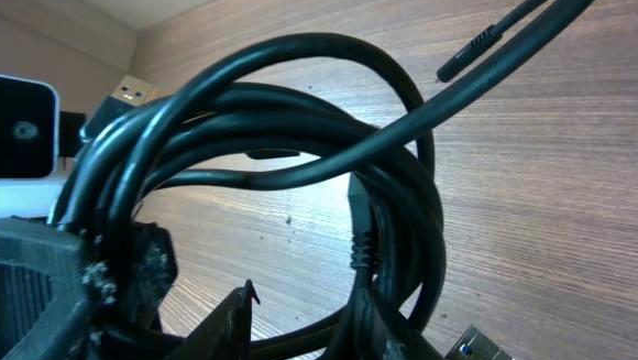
### How far away from the viewer does pixel 101,79 sit, in cm? Number only.
82.2

### How far away from the viewer does pixel 244,88 sit, in cm? Number only.
8.5

### How far away from the viewer does pixel 590,268 sit, in cm? Number only.
26.2

### How far away from the viewer does pixel 163,69 sit, in cm? Number only.
74.5

### How far away from the viewer does pixel 44,13 sit, in cm? Number only.
72.4

